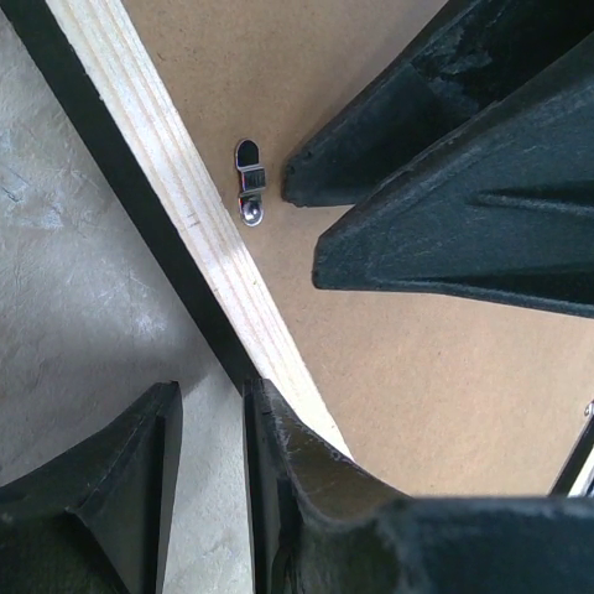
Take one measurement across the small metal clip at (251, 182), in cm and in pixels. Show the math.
True span ≈ 2.3 cm
Opposite edges: (247, 140), (255, 225)
Span in pixels = √((255 - 247)² + (225 - 140)²) = 85 px
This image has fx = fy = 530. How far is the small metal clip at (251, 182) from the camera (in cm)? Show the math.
Distance = focal length · true span / span in pixels = 530 · 2.3 / 85 = 14.3 cm
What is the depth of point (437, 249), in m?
0.116
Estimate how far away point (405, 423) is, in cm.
22.0
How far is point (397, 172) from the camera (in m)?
0.113
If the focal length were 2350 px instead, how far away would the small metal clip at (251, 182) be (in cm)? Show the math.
Distance = focal length · true span / span in pixels = 2350 · 2.3 / 85 = 63.6 cm
